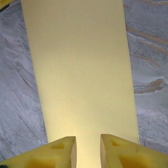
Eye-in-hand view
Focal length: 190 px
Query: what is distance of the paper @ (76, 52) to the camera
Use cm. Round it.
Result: Estimated at 14cm.
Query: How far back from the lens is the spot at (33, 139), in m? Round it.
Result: Somewhere near 0.23m.
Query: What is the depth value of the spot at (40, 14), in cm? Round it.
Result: Its depth is about 16cm.
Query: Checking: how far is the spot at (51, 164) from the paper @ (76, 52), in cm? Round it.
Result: ~8cm
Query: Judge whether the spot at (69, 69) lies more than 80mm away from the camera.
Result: yes
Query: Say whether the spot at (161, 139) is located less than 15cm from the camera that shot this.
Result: yes
